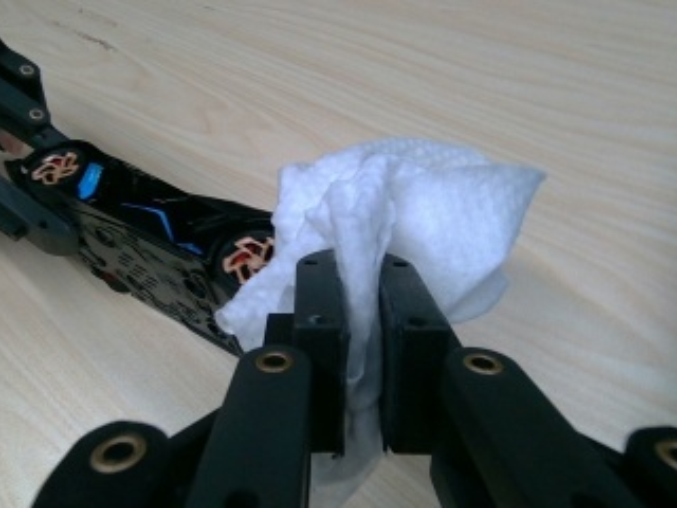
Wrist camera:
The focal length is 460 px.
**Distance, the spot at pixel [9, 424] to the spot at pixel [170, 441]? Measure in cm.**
15.5 cm

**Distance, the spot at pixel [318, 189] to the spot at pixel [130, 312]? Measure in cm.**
12.0 cm

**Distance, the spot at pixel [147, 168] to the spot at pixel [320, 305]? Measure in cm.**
21.2 cm

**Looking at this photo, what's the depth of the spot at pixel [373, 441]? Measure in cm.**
8.7 cm

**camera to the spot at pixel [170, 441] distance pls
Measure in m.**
0.060 m

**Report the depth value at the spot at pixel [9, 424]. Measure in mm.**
167 mm

